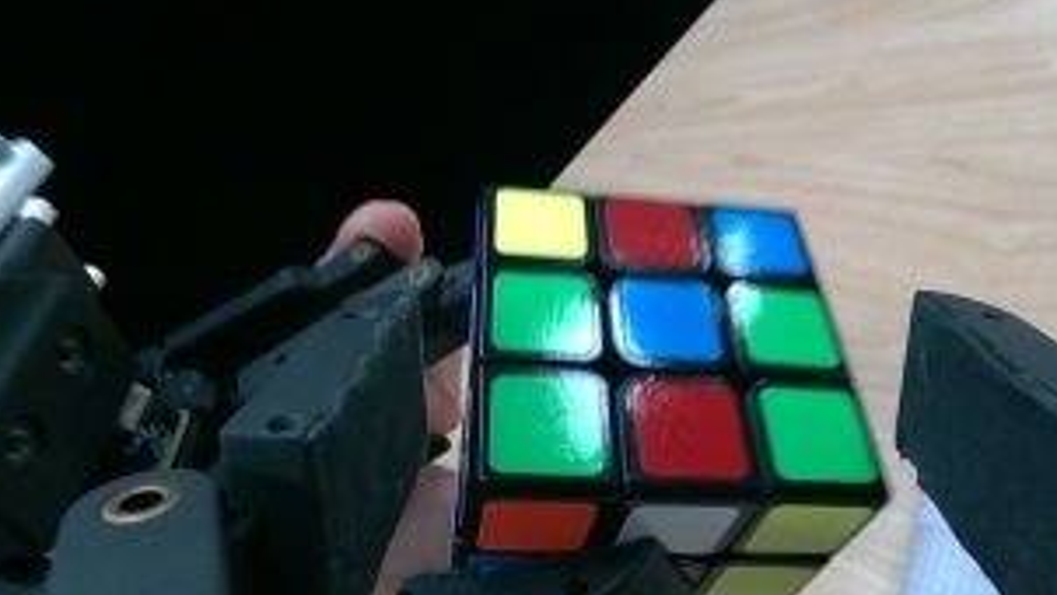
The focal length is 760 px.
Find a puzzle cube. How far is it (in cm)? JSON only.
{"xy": [666, 421], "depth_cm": 10.0}
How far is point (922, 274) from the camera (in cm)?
28.0
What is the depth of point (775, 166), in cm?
38.6
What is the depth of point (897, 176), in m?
0.325
